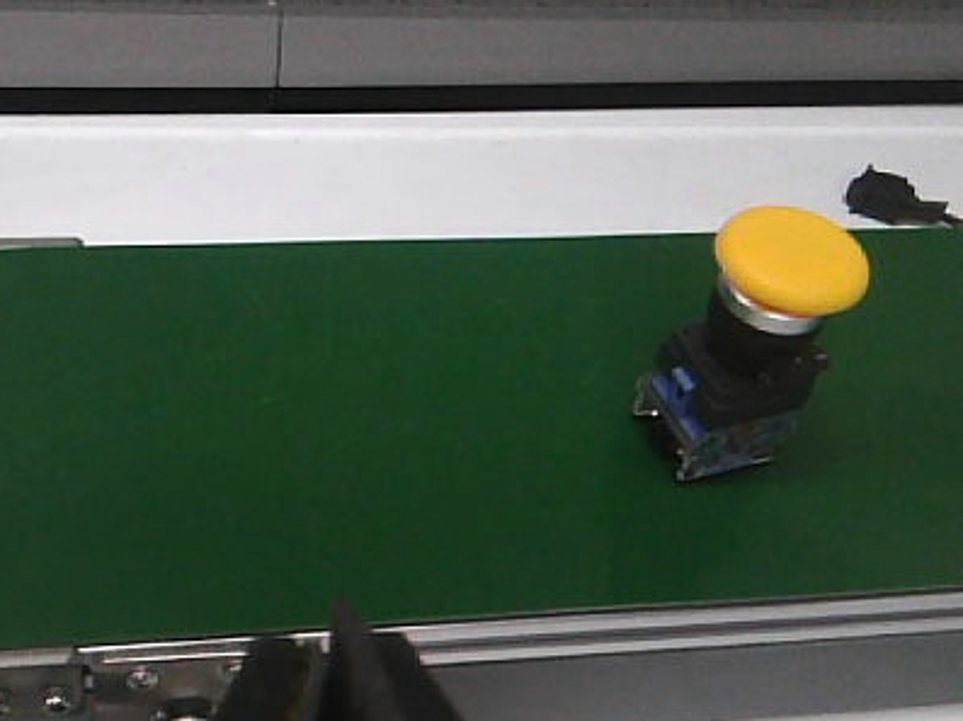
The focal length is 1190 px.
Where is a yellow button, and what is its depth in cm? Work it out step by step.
Location: (789, 260)
Opposite edges: (719, 260), (867, 260)
Size in pixels = 867 − 719 = 148 px
True size ≈ 3.6 cm
Distance = focal length × true size ÷ size in pixels = 1190 × 3.6 ÷ 148 = 28.9 cm
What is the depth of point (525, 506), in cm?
33.7
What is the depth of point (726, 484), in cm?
34.7
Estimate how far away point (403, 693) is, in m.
0.104
